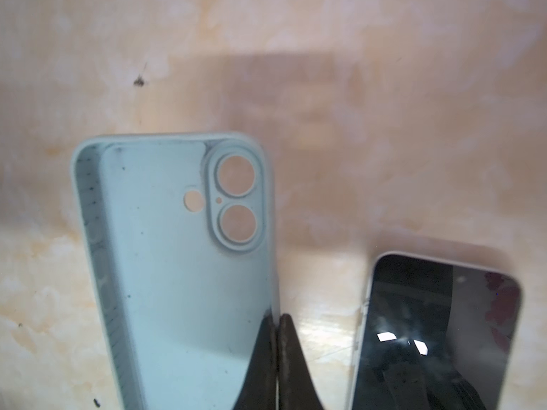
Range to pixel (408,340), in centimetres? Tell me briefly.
Seen from the camera, pixel (408,340) lies at a depth of 13.1 centimetres.
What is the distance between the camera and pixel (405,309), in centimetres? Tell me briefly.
The distance between the lens and pixel (405,309) is 13.0 centimetres.
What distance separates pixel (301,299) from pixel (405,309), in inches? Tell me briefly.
From pixel (301,299) to pixel (405,309) it is 2.3 inches.
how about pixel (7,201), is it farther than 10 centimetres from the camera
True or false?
true
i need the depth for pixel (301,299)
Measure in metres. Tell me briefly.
The distance from the camera to pixel (301,299) is 0.149 metres.
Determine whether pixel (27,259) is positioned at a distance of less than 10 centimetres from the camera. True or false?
false
